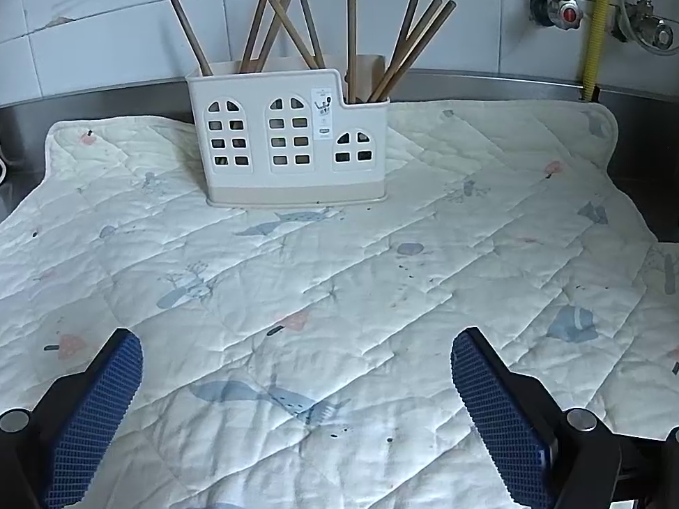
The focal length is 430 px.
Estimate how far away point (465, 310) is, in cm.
29.7
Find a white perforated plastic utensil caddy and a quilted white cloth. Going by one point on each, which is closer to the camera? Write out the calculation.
White perforated plastic utensil caddy: at (281, 138), depth ~ 40.9 cm
Quilted white cloth: at (296, 481), depth ~ 20.1 cm
Compare the depths: 20.1 < 40.9
Closer: quilted white cloth
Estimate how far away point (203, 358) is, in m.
0.282
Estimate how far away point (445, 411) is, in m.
0.228
